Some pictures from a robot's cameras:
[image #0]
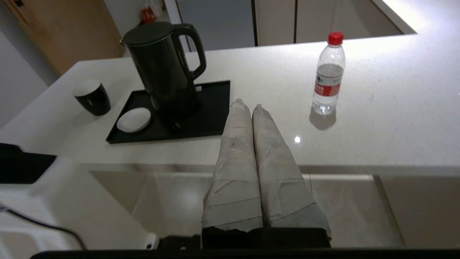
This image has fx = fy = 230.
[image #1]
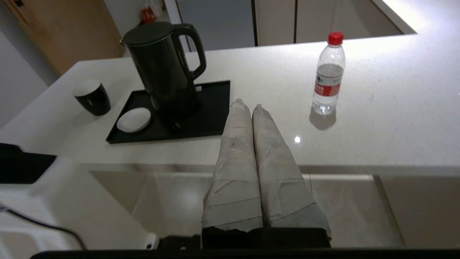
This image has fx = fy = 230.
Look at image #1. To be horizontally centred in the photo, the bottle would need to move left.
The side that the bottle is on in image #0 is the right.
